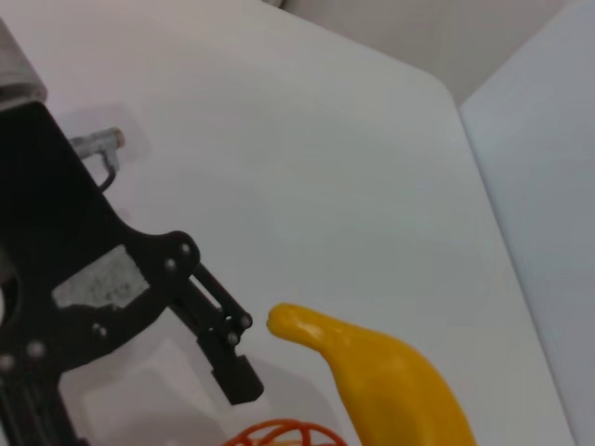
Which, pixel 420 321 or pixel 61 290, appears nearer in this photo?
pixel 61 290

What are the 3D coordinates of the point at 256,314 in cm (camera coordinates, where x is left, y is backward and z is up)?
(2.8, -33.4, -5.4)

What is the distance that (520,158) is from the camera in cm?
53.4

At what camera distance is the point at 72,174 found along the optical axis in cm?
20.3

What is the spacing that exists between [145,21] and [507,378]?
37.9 centimetres

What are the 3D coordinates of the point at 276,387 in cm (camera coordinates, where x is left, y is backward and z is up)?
(1.5, -31.3, -9.1)

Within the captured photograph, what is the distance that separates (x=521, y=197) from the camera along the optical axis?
0.522 meters

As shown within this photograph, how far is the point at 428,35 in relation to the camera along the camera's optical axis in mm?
807

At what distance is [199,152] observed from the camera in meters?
0.385

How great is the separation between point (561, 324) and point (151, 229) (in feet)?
1.091

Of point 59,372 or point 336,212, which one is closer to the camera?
point 59,372

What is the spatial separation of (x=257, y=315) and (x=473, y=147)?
35.5 cm

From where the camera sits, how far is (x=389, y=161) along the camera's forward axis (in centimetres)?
49.0

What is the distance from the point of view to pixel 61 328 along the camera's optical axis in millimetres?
181

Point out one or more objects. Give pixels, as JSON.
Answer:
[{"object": "banana", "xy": [390, 381]}]

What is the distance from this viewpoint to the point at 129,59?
40.3 centimetres

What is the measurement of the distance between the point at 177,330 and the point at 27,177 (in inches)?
5.31

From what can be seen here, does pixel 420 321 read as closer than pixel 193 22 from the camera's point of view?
Yes
